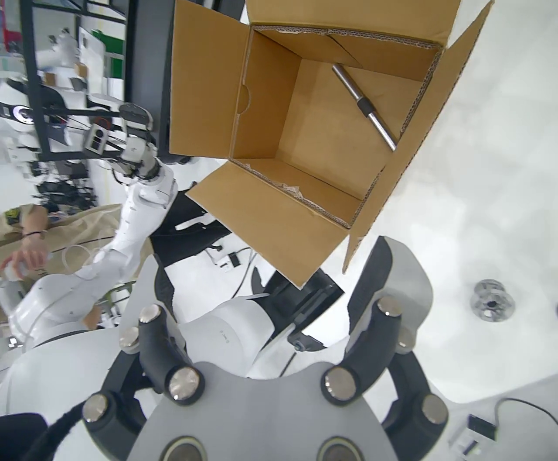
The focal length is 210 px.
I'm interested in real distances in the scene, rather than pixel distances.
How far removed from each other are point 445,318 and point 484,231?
0.603ft

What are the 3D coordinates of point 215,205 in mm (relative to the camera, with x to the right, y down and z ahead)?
(-92, -46, 377)

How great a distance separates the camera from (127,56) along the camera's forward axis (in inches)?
30.30

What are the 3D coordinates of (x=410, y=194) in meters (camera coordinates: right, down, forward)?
(0.273, -0.072, 0.378)

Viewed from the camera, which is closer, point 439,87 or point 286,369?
point 439,87

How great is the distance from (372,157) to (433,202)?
0.446ft

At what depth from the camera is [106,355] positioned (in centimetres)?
33.9

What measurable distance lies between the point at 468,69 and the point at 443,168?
5.91 inches

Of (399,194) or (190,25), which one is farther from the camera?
(399,194)

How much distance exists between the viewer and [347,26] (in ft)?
0.775

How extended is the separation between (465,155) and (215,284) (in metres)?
1.944

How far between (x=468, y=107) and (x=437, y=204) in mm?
158

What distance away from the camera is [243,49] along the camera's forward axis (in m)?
0.347

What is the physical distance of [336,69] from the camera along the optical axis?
38.8 cm

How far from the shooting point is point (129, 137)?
45.7 cm

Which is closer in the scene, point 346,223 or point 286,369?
point 346,223

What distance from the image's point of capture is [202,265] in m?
2.052

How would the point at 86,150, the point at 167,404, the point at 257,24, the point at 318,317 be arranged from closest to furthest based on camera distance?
the point at 167,404
the point at 257,24
the point at 86,150
the point at 318,317

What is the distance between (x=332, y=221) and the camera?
0.336m

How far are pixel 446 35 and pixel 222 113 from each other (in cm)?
34.6

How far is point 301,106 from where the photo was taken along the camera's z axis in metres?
0.470

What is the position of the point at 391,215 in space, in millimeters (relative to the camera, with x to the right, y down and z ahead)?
(254, -35, 411)

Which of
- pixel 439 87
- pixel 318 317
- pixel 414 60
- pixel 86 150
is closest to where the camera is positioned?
pixel 439 87
